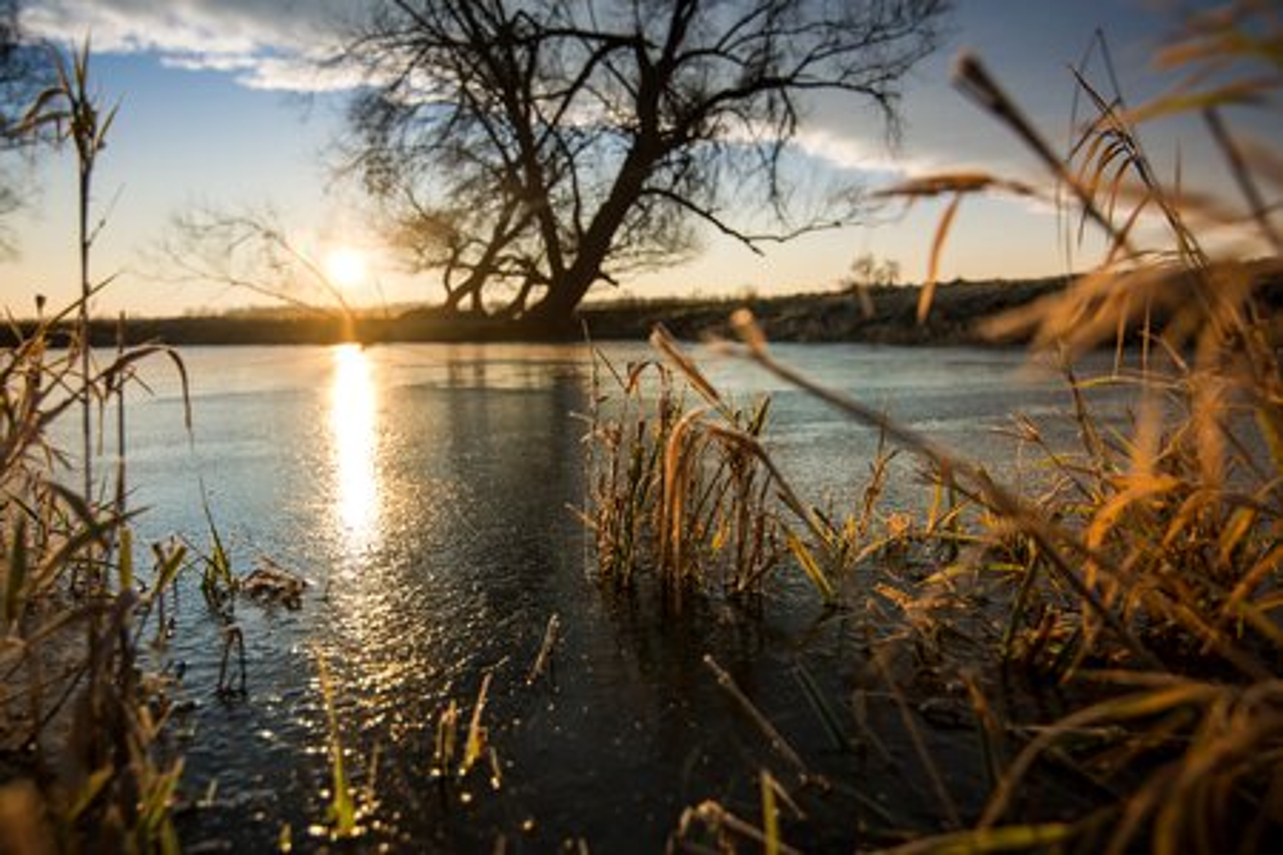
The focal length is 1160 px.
Input: what is distance of the tall grass clump seen at (688, 485) to the camera
Answer in a sentence.
Output: From the look of it, the tall grass clump seen at (688, 485) is 226 cm from the camera.
Input: Report the depth value at the spot at pixel (29, 731). Answer in a sentence.
Output: The range from the camera to the spot at pixel (29, 731) is 176 cm.
Input: How far away does the spot at pixel (1033, 676) sit from the point where this was shot? Answer in a sentence.
Output: Measured from the camera, the spot at pixel (1033, 676) is 189 cm away.
Input: Are the camera and the spot at pixel (1067, 671) separated by more than 100 cm?
Output: yep
Input: How far off is the spot at pixel (1042, 682) from whoever took this picture? Answer in a sentence.
Output: The spot at pixel (1042, 682) has a depth from the camera of 187 cm.
Input: Compute the norm of the vector from the tall grass clump seen at (688, 485) to the spot at pixel (29, 731). Answer in a sentence.
Output: The direct distance between the tall grass clump seen at (688, 485) and the spot at pixel (29, 731) works out to 118 cm.
